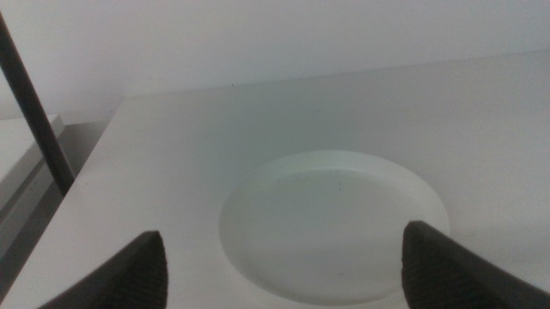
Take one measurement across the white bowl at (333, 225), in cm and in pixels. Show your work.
Physical span ≈ 18.6 cm
Opposite edges: (219, 228), (449, 228)
Span in the image = 449 - 219 = 230 px
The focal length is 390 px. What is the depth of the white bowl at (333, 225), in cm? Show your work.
Distance = focal length * physical span / span in the image = 390 * 18.6 / 230 = 31.5 cm
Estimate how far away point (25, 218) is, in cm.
46.5
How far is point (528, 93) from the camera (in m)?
0.526
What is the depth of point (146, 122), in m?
0.570
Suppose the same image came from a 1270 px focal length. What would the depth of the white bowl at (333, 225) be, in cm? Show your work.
Distance = focal length * physical span / span in the image = 1270 * 18.6 / 230 = 102.7 cm
